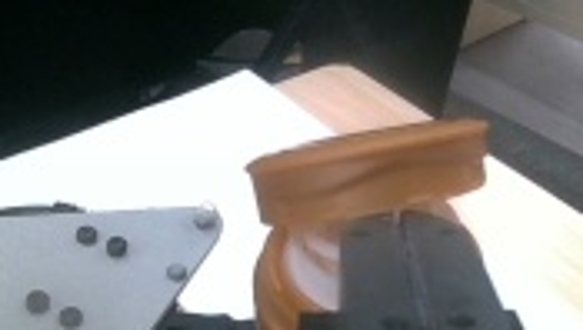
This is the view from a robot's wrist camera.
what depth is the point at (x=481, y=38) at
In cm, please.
207.6 cm
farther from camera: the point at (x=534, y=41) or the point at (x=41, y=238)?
The point at (x=534, y=41)
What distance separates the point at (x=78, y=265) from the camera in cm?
14.5 cm
